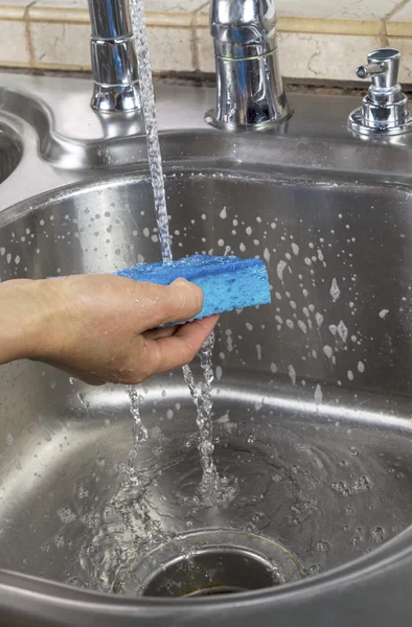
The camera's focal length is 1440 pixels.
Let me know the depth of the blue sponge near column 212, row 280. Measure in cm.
91.1

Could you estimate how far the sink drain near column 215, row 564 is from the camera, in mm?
991

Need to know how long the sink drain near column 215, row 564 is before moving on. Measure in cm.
11.0

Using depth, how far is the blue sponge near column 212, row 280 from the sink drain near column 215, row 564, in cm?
21.0

